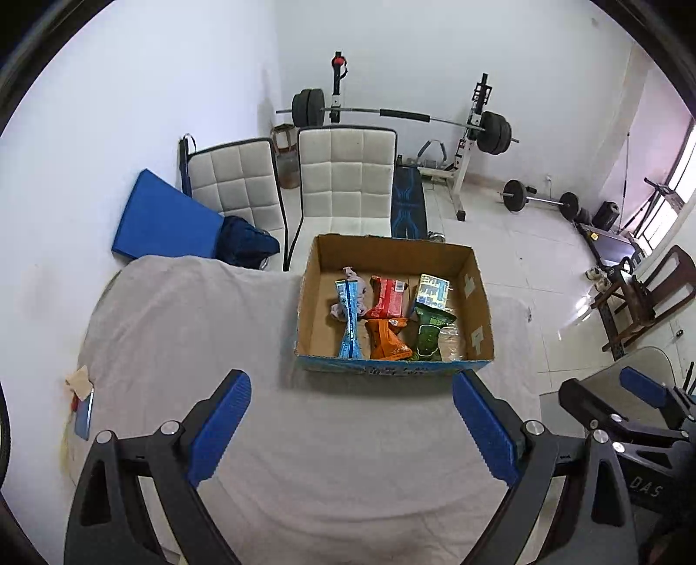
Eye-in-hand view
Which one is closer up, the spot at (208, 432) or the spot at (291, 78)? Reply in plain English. Comparing the spot at (208, 432) and the spot at (291, 78), the smaller distance from the camera belongs to the spot at (208, 432).
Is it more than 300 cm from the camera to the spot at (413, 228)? No
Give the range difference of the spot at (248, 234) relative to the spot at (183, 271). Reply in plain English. The depth of the spot at (248, 234) minus the depth of the spot at (183, 271) comes out to 41.2 cm.
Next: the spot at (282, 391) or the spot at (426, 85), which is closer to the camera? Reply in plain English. Of the spot at (426, 85) and the spot at (282, 391), the one nearer the lens is the spot at (282, 391).
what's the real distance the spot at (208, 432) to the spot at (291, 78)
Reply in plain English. The distance from the spot at (208, 432) to the spot at (291, 78) is 213.0 cm.
